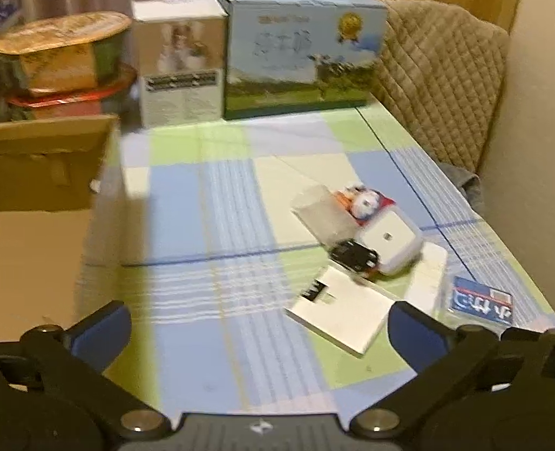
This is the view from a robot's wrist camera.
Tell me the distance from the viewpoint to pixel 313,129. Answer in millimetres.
649 millimetres
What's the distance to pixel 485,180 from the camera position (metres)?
1.072 metres
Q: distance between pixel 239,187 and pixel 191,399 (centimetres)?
28.9 centimetres
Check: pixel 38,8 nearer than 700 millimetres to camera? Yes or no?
No
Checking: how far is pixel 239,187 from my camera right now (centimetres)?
52.4 centimetres
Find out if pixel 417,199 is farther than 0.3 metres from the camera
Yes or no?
Yes
